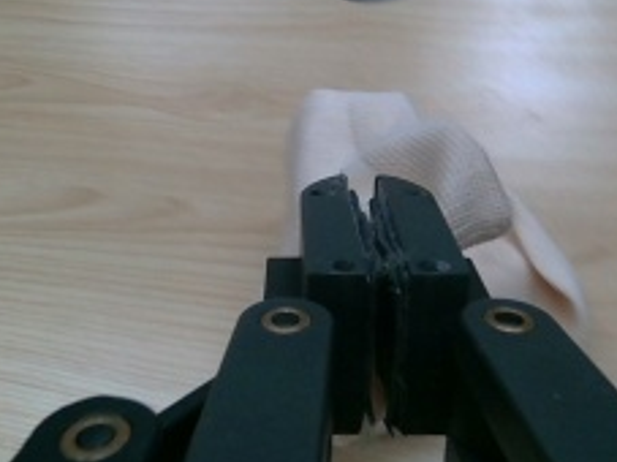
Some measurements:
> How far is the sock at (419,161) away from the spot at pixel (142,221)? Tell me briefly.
I get 109 millimetres.
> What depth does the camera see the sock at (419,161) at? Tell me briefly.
Approximately 160 millimetres.
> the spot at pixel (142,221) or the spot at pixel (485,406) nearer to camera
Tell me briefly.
The spot at pixel (485,406).
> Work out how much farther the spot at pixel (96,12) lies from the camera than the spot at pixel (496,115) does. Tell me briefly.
Depth difference is 78 millimetres.
